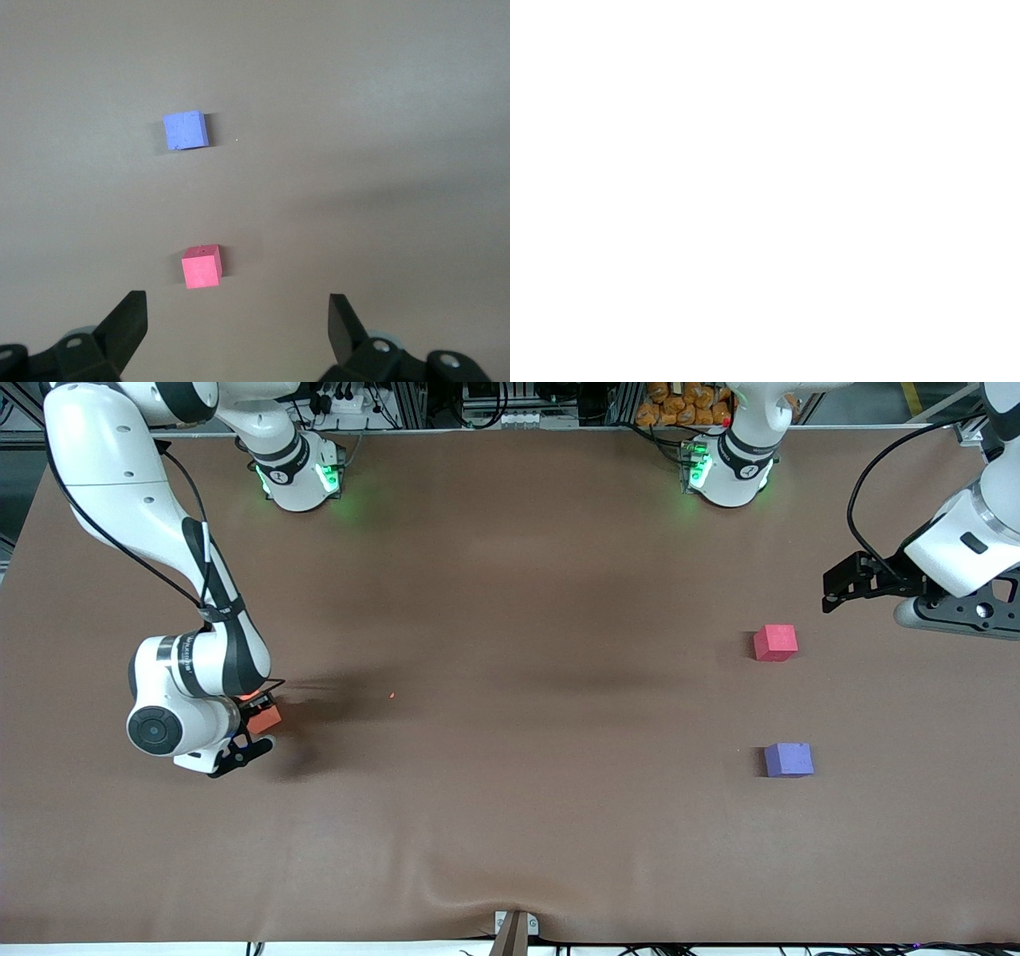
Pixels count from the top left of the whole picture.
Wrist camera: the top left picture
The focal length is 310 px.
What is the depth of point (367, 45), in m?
0.555
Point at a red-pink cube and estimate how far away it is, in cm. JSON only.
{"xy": [203, 266], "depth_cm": 55.8}
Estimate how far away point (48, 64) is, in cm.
55.2
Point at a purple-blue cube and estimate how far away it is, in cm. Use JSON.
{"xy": [186, 130], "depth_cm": 51.9}
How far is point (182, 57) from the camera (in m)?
0.554
